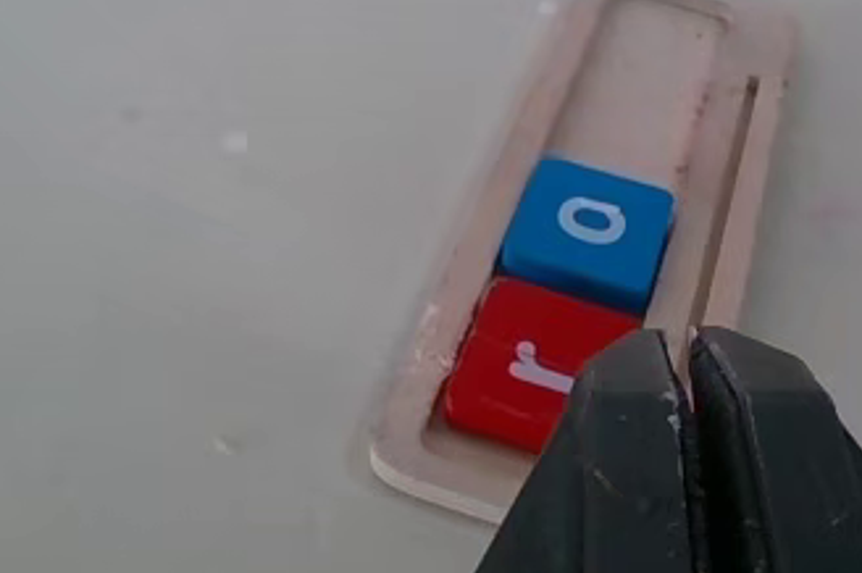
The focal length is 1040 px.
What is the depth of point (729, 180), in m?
0.246
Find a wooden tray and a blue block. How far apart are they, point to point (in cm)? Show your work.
Wooden tray: pixel (655, 88), depth ≈ 26.8 cm
Blue block: pixel (587, 235), depth ≈ 21.5 cm
Gap across the image ≈ 4.5 cm
Depth gap = 26.8 − 21.5 = 5.3 cm
Straight-line distance = √(gap across the image² + depth gap²) = √(4.5² + 5.3²) = 7.0 cm
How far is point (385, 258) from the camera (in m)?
0.217
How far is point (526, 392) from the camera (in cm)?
18.8
